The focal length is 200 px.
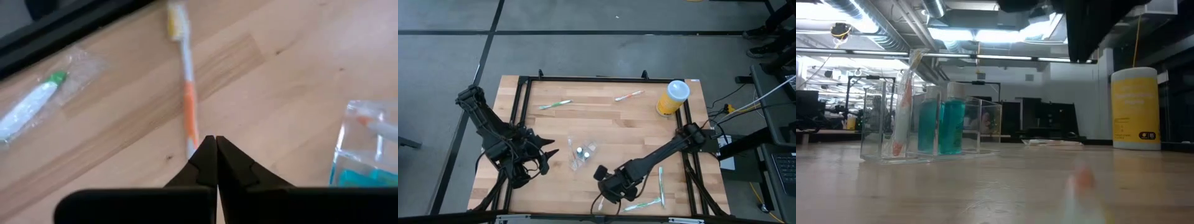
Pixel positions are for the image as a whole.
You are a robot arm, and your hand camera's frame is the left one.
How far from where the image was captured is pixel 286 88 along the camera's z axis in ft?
0.653

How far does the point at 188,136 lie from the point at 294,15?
0.513 ft

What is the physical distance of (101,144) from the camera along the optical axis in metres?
0.173

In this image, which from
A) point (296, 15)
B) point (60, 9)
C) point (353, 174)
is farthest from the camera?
point (353, 174)

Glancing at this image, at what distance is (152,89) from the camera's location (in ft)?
0.583

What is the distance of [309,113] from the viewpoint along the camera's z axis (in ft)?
0.673

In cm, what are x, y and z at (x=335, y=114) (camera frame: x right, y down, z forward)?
(14.5, 0.4, 21.1)

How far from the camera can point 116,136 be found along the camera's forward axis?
0.175 m

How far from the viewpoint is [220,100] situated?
0.189 meters

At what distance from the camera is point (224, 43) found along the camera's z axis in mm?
186

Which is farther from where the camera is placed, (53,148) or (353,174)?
(353,174)

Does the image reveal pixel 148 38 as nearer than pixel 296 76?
Yes

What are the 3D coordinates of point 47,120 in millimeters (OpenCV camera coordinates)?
(-124, 8, 165)

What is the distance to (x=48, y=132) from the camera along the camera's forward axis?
16.5 cm

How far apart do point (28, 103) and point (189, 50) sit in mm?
139

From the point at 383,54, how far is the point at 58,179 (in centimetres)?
34.2
